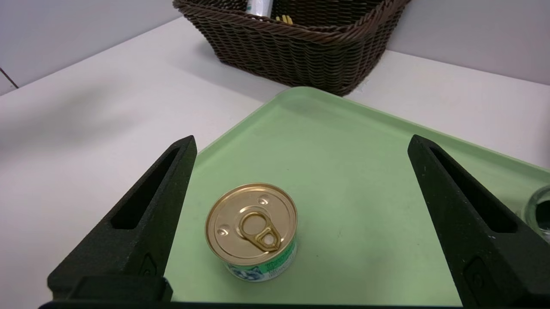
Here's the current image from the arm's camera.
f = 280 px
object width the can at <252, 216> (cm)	6.4
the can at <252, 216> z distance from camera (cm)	20.5
